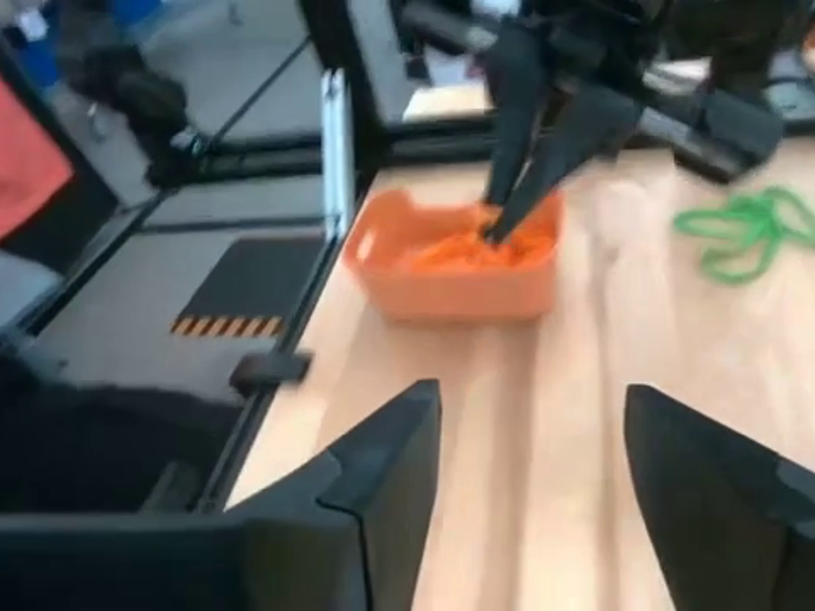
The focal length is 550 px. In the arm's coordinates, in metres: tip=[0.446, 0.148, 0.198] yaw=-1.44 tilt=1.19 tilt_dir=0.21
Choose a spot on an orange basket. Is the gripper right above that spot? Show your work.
Orange basket: pixel (449, 257)
Spot straight below the gripper: below the picture
Offset right in the picture ~ -0.073 m
Offset up in the picture ~ 0.270 m
Picture right, in the arm's axes = (cos(yaw), sin(yaw)) = (cos(-1.44), sin(-1.44)) = (0.130, -0.991)
Picture up, in the arm's axes = (-sin(yaw), cos(yaw)) = (0.991, 0.130)
Move = offset right * picture right + offset up * picture up = -0.073 * (0.130, -0.991) + 0.270 * (0.991, 0.130) = (0.258, 0.107) m
Goal = tip + move = (0.446, 0.148) + (0.258, 0.107) = (0.704, 0.255) m
Length of the move = sqrt(0.258**2 + 0.107**2) = 0.279 m
Lined up (within 0.02 m)? 0.279 >= 0.02, so no
